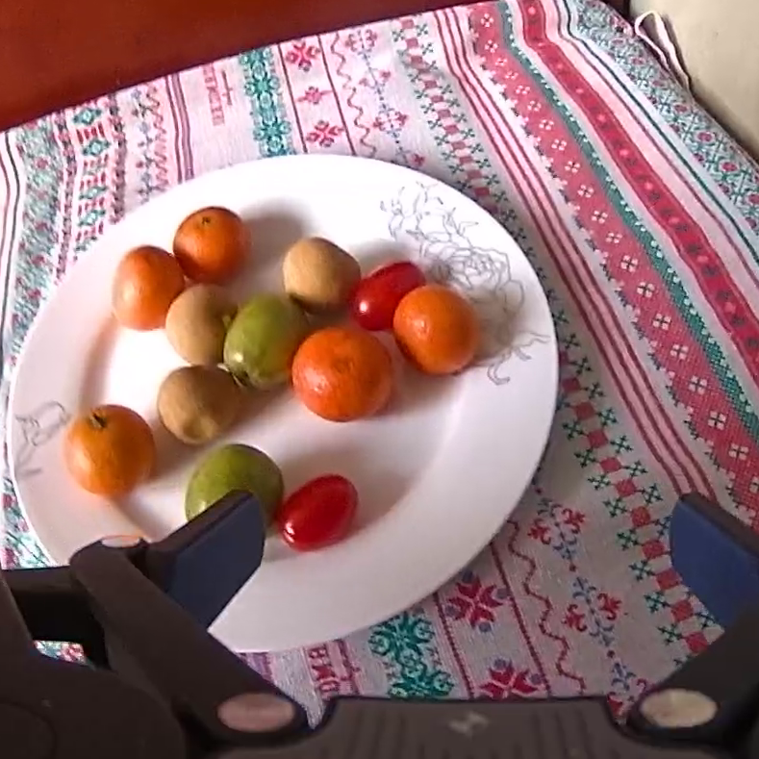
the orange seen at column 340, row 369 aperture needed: 0.034 meters
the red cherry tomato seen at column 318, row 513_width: 0.019 meters
